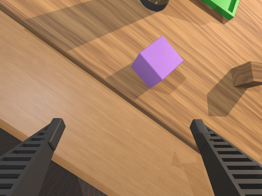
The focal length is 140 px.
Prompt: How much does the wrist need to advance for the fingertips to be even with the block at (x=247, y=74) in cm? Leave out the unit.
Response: 15.2

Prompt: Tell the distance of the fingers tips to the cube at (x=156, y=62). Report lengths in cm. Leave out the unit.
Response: 11.4

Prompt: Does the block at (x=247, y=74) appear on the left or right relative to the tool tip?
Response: right

